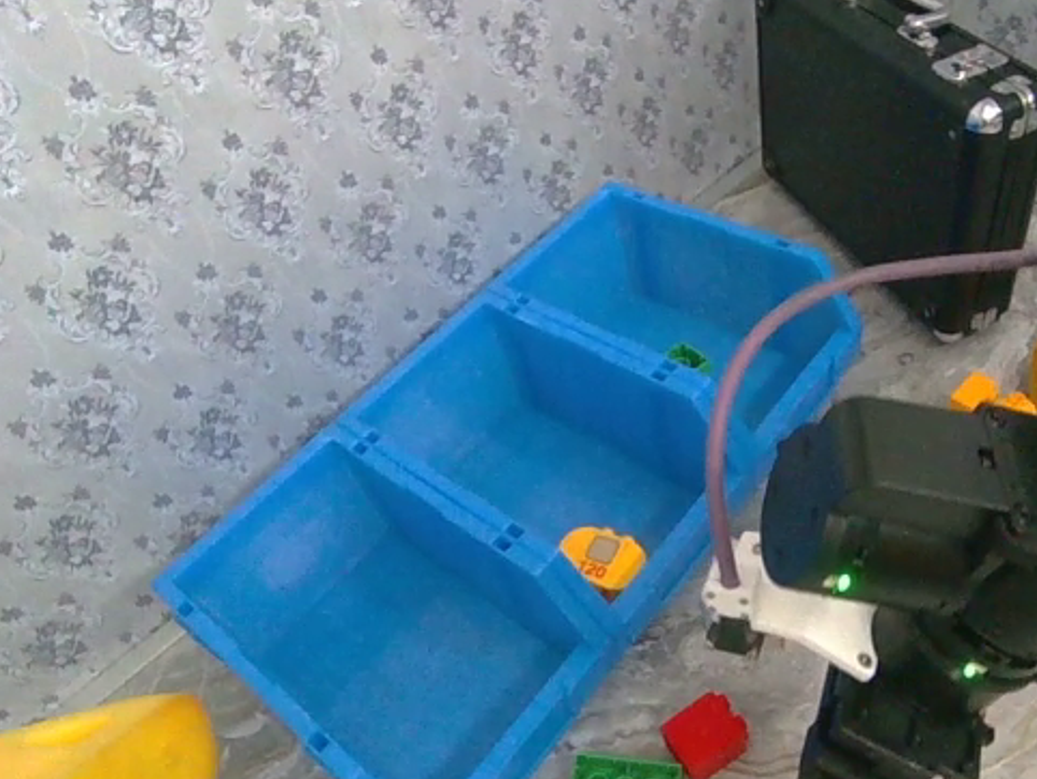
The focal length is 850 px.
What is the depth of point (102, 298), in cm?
51.5
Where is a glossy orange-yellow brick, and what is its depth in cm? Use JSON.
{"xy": [603, 554], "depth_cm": 56.7}
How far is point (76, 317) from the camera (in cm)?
50.9
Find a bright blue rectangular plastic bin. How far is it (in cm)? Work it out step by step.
Pixel: (381, 633)
Edges: (296, 733), (787, 241)
Size in the image = sqrt((787 - 296)^2 + (733 - 241)^2) = 695 px
Physical size: about 45.7 cm
Depth = focal length * physical size / size in the image = 850 * 45.7 / 695 = 55.9 cm
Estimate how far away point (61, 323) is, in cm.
50.5
